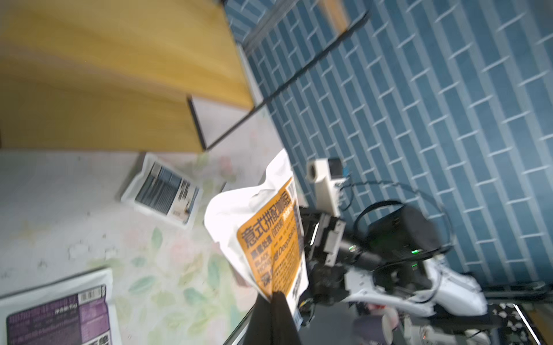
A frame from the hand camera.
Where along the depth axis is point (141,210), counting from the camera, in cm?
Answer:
31.9 cm, roughly.
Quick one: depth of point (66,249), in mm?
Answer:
It's roughly 245 mm from the lens.
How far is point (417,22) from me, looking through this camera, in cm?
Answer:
50.0 cm.
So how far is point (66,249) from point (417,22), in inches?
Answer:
About 32.8 in, straight-line.
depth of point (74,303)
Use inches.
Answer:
That's 9.3 in.
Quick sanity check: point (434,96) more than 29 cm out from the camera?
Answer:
yes
